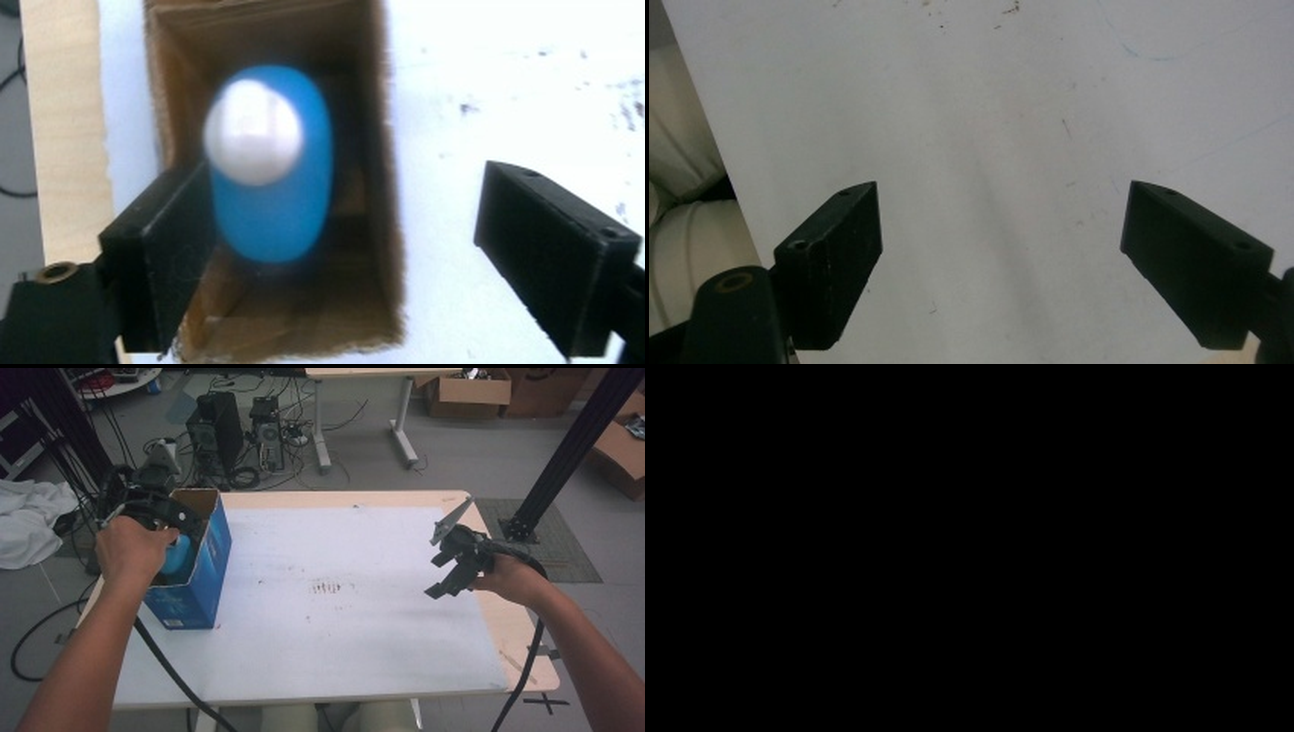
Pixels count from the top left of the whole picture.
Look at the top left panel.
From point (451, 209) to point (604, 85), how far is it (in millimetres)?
155

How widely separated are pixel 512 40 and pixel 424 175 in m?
0.130

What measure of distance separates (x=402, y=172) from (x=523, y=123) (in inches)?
4.06

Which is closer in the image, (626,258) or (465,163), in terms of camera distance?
(626,258)

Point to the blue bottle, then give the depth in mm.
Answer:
[274, 166], 130 mm

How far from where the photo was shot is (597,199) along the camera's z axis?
0.313 metres

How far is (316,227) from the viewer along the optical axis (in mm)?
166

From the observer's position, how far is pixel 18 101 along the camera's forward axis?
99.2 cm

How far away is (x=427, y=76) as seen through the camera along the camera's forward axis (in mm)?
319

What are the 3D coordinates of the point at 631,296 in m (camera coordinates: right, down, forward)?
(0.053, 0.020, 0.069)

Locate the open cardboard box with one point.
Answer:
[377,136]

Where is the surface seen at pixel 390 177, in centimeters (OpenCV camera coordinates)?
(2.6, -0.2, 15.6)

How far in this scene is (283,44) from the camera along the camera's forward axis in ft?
0.695

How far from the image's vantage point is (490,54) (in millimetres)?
317

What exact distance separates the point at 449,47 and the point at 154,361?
1.169ft

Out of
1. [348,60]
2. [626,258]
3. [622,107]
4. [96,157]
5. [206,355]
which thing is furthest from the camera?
[96,157]

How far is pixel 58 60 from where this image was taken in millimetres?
346

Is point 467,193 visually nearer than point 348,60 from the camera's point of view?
No

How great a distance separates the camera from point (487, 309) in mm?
316
